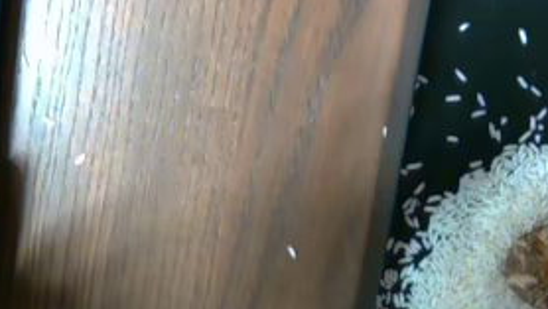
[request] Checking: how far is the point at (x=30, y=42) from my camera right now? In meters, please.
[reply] 0.272 m.
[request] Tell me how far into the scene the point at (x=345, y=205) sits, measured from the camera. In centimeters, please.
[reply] 30.8 cm.
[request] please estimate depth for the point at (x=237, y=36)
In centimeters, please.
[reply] 28.7 cm.
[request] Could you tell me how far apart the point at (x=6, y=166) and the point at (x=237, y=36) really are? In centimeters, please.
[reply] 12.1 cm.
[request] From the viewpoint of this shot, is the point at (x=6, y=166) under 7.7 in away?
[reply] No.
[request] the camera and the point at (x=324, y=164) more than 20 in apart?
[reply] No.
